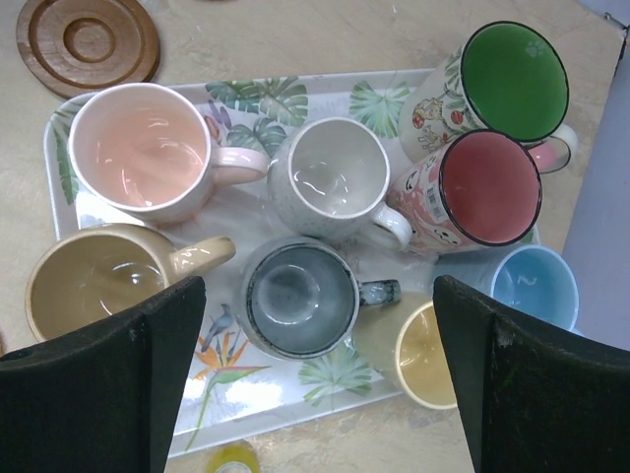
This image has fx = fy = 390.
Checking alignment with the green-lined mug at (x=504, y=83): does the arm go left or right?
right

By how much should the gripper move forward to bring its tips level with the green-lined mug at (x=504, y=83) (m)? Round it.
~0.25 m

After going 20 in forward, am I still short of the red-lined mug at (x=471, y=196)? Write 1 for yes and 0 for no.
0

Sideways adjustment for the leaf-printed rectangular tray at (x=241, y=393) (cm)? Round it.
left by 7 cm

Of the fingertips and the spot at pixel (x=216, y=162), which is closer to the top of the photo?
the spot at pixel (x=216, y=162)

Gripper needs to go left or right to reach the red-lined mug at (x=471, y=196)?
right

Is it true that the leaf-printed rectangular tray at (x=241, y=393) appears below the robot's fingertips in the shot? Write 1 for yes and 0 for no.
1

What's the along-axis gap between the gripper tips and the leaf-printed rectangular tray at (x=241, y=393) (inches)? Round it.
~1 in

